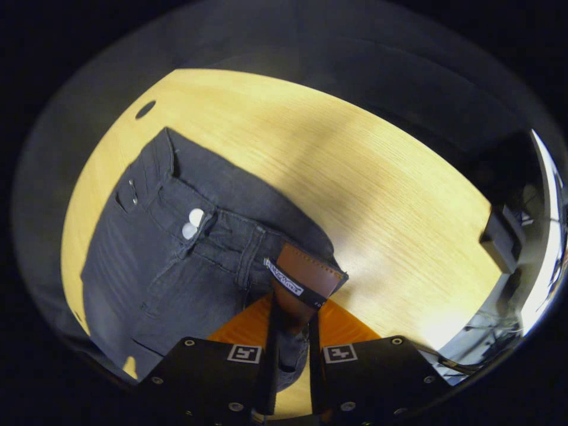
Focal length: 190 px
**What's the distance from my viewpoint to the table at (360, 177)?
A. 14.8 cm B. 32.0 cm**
A.

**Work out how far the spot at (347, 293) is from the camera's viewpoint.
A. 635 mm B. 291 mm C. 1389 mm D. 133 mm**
D.

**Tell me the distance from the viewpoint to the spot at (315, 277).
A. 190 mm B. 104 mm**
B.

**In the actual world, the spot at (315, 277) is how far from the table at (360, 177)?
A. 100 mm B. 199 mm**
A.

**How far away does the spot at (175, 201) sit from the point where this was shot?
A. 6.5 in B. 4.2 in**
A.

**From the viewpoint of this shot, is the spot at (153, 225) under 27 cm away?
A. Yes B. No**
A.

